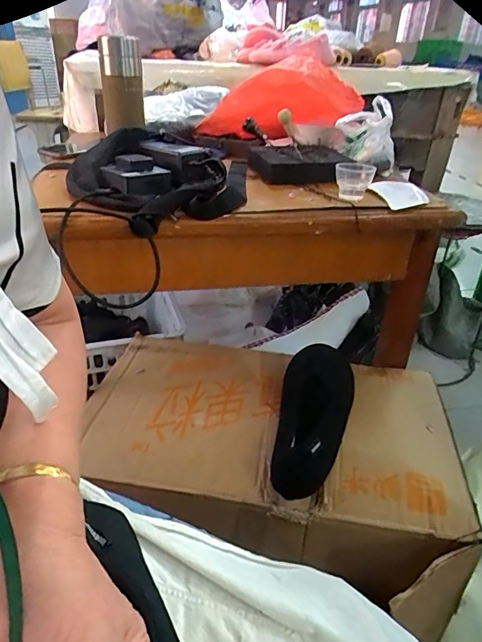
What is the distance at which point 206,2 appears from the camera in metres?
1.270

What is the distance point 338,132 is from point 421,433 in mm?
529

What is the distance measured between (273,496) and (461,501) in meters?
0.234

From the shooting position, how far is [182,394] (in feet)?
2.226

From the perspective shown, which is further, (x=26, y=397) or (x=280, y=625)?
(x=280, y=625)

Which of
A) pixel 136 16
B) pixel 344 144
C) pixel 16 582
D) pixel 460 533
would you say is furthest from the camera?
pixel 136 16

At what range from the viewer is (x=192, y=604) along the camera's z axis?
32.1 centimetres

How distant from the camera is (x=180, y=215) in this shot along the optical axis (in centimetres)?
56.0

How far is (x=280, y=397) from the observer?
659 millimetres

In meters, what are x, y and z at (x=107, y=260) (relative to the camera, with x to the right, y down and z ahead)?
(-0.186, -0.084, 0.609)

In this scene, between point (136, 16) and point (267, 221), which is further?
point (136, 16)

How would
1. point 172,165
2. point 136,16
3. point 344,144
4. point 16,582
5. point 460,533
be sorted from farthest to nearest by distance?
point 136,16 → point 344,144 → point 172,165 → point 460,533 → point 16,582

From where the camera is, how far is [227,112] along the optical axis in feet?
3.015

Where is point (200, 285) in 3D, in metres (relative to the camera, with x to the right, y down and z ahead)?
(-0.058, -0.051, 0.633)

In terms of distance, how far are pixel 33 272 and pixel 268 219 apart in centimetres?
34.8

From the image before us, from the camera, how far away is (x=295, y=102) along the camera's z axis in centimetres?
83.2

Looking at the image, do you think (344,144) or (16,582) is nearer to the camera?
(16,582)

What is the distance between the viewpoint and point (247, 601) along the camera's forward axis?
0.325 m

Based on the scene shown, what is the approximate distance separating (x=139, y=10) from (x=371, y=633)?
1.456m

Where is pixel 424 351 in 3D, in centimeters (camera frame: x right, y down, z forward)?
(52.8, 8.8, 126.5)

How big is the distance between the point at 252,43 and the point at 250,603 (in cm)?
126.2

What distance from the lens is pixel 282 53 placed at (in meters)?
1.043
